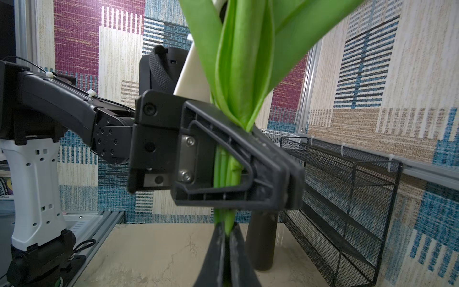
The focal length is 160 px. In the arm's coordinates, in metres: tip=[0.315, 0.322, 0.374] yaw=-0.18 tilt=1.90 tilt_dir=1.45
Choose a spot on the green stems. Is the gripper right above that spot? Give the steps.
Green stems: pixel (227, 171)
Going straight down, the gripper lands: below the image
Offset right in the image ~ -0.005 m
Offset up in the image ~ -0.007 m (measured in the arm's xy plane; from this camera angle, the point appears above the landing spot)
Image right, in the arm's axes = (cos(yaw), sin(yaw)) = (cos(-0.18), sin(-0.18)) = (0.984, -0.179)
Image up, in the arm's axes = (-sin(yaw), cos(yaw)) = (0.179, 0.984)
Move = offset right * image right + offset up * image up = -0.005 * (0.984, -0.179) + (-0.007) * (0.179, 0.984) = (-0.006, -0.006) m
New position = tip + move = (0.315, 0.322) + (-0.006, -0.006) = (0.309, 0.316) m
Distance to move = sqrt((-0.006)**2 + (-0.006)**2) = 0.008 m
Lined up (within 0.02 m)? 0.008 < 0.02, so yes
